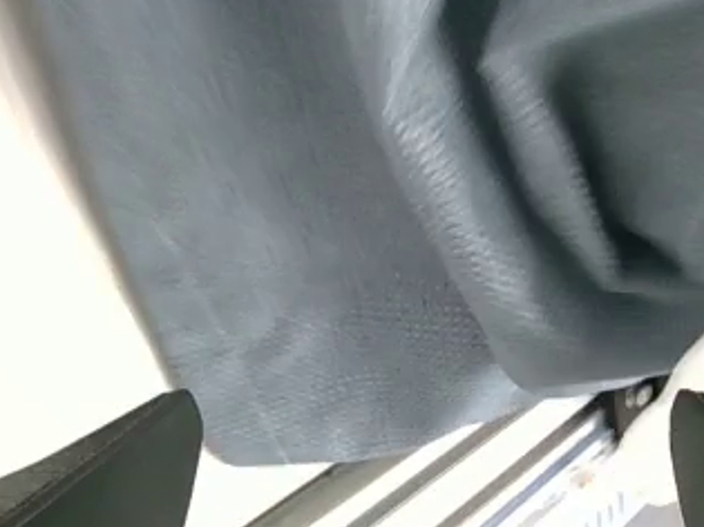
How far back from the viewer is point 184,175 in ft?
0.83

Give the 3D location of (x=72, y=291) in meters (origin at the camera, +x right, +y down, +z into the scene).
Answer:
(-0.080, 0.008, 0.263)

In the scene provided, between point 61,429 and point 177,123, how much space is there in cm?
9.7

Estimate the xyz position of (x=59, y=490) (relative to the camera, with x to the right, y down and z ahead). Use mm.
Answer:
(-32, 25, 99)

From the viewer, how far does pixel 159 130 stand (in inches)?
9.69

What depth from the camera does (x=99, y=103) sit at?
0.797 ft

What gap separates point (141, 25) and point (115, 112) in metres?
0.03

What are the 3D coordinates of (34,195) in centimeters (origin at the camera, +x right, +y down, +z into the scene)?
(-8.7, -1.9, 25.3)

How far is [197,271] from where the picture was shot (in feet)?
0.87

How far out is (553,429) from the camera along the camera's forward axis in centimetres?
42.1

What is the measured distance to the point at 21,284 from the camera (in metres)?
0.25

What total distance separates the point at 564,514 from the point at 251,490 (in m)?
0.20

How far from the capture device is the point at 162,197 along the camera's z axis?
0.838 ft

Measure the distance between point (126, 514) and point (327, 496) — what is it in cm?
22.7

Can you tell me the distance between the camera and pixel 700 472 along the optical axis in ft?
0.42

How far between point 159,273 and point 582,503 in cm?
28.0

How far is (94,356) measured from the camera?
0.885 ft
